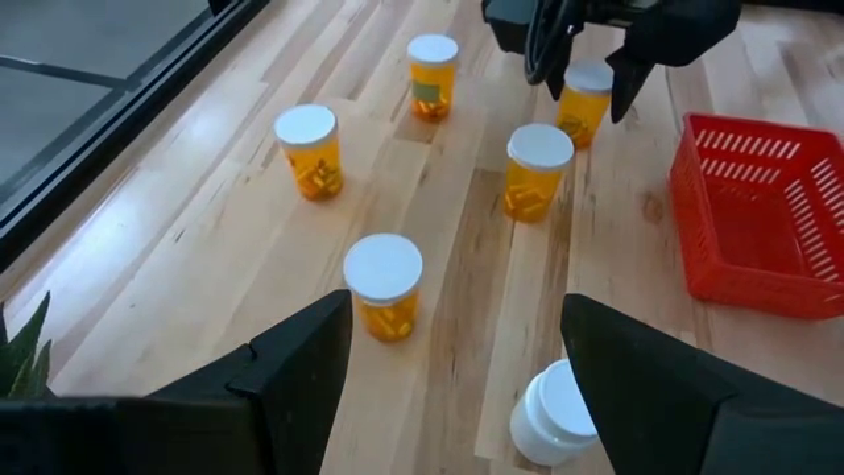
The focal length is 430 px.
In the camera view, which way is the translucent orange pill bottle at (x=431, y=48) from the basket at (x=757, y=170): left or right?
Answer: Left.
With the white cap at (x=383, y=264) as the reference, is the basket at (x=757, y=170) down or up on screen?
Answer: Up.
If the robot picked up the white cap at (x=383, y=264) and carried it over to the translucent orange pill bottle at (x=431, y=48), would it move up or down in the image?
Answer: Up.
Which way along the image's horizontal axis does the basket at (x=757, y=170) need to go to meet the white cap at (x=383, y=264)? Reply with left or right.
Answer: Left.
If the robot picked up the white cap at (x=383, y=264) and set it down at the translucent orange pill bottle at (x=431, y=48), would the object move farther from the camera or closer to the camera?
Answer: Farther.
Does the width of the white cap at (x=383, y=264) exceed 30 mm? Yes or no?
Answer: Yes.
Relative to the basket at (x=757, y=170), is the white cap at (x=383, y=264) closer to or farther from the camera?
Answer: Closer.
